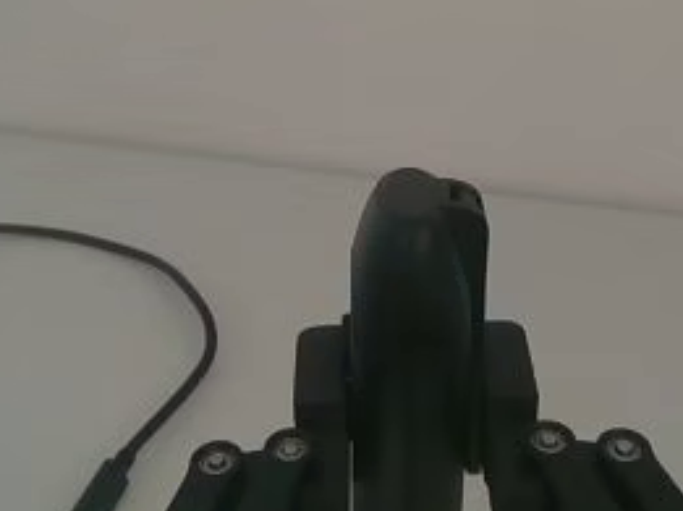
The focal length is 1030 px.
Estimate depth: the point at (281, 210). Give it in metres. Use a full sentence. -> Along the camera's viewing axis, the point at (281, 210) is 0.529 metres out.
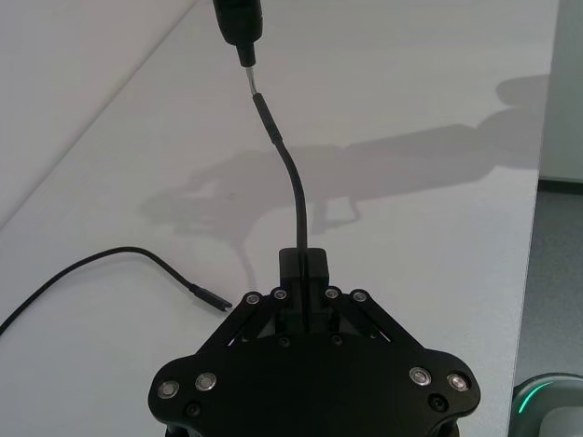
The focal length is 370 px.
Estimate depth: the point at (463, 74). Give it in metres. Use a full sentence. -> Along the camera's viewing axis, the point at (463, 74) is 0.426 metres out.
